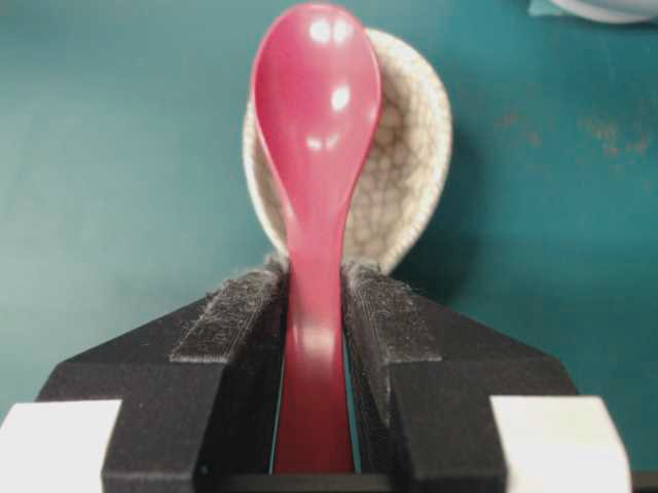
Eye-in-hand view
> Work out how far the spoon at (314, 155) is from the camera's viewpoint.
182 millimeters
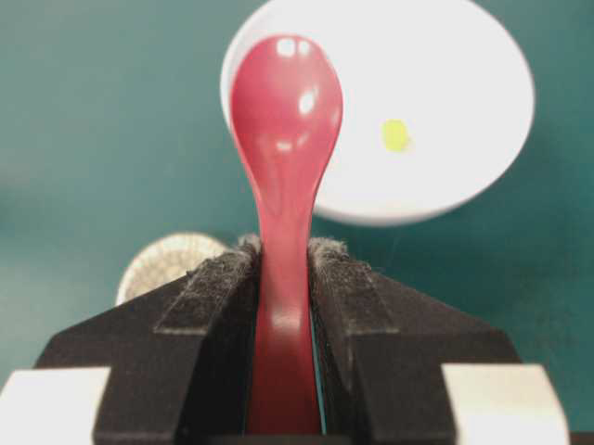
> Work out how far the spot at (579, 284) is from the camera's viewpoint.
326 millimeters
